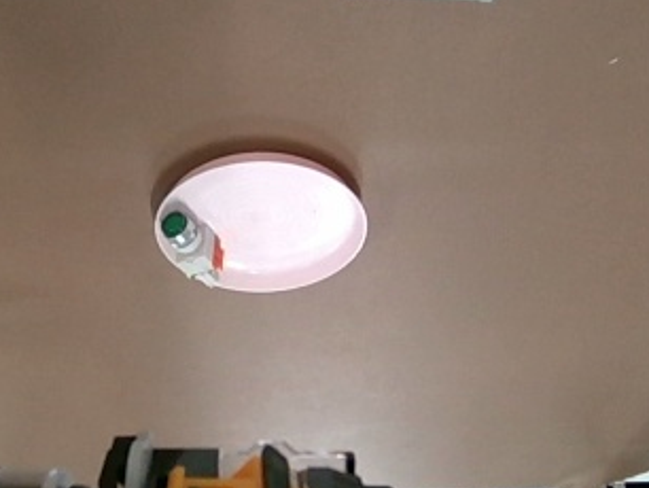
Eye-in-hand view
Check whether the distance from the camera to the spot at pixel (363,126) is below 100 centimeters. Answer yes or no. yes
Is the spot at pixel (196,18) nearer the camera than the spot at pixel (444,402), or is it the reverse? the spot at pixel (196,18)
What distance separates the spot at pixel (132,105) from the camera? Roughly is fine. 60 centimeters
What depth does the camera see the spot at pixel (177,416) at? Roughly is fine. 103 centimeters
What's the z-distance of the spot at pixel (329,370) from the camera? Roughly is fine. 95 centimeters
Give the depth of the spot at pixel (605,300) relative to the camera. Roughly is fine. 87 centimeters
